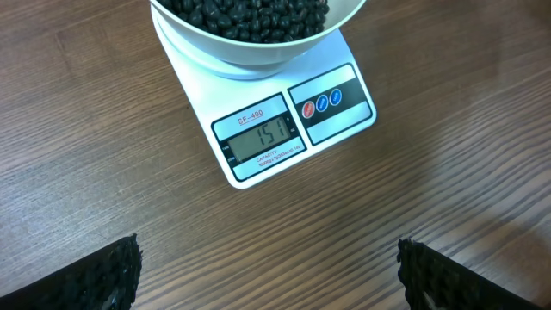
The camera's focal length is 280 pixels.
required fingertip move to reach the scale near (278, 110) ... Right: 0 centimetres, up: 0 centimetres, forward: 16 centimetres
the bowl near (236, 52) relative to gripper ... Left: 2 centimetres, up: 5 centimetres, forward: 11 centimetres
distance, fingertips to the display near (267, 134) ... 15 centimetres
